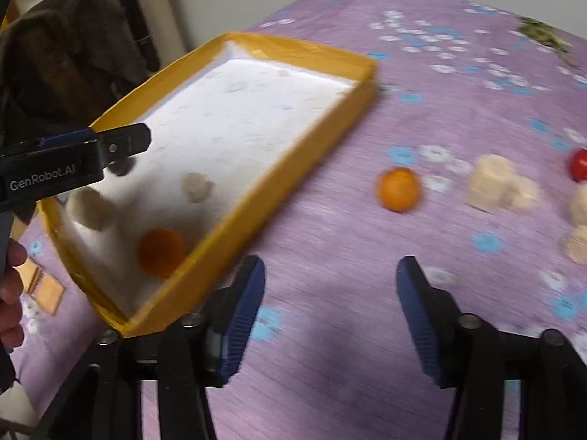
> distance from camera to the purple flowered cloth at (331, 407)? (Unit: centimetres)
13.2
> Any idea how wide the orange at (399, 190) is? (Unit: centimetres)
3.0
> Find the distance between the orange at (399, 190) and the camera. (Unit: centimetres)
19.7
